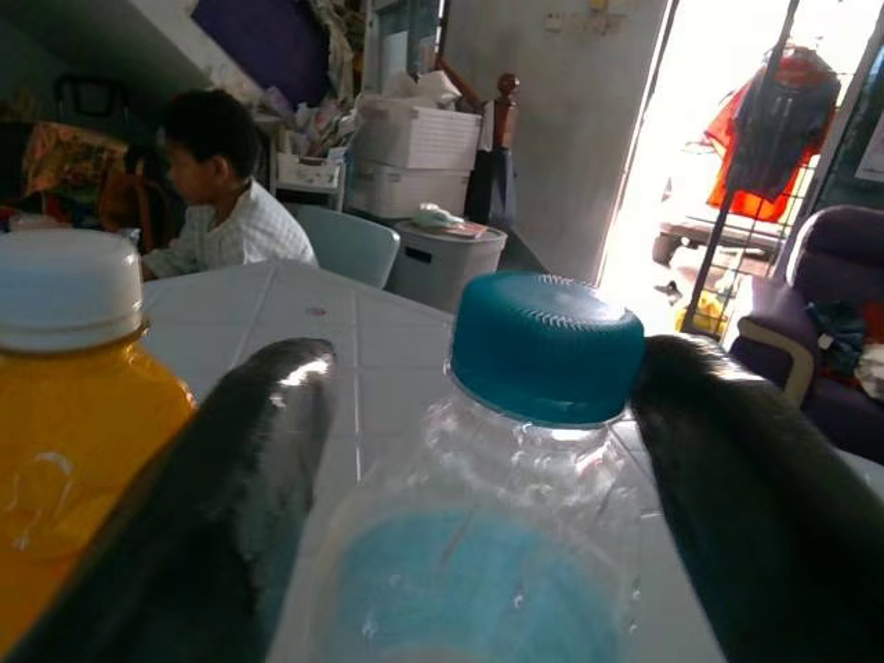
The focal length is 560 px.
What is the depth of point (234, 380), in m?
0.077
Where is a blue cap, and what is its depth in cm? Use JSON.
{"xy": [547, 352], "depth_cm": 8.4}
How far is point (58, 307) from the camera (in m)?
0.123
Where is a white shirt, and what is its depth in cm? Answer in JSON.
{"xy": [258, 231], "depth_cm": 118.5}
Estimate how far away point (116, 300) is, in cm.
13.2
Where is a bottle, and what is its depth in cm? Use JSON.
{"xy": [90, 406], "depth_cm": 12.8}
